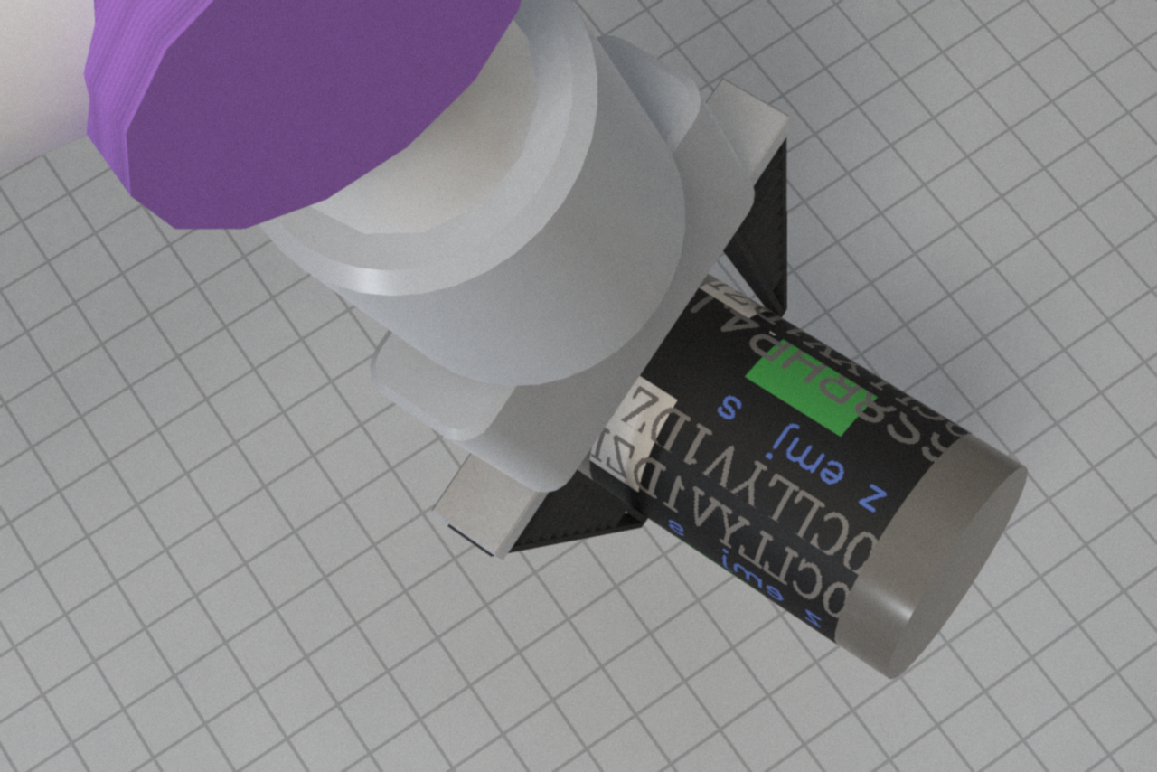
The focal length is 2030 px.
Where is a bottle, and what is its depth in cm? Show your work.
Location: (807, 477)
Edges: (739, 579), (875, 374)
Apparent size = sqrt((875 - 739)**2 + (579 - 374)**2) = 246 px
Actual size ~ 5.9 cm
Distance = focal length * actual size / apparent size = 2030 * 5.9 / 246 = 48.7 cm
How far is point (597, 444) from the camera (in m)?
0.496
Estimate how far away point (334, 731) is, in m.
0.669
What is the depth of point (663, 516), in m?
0.497
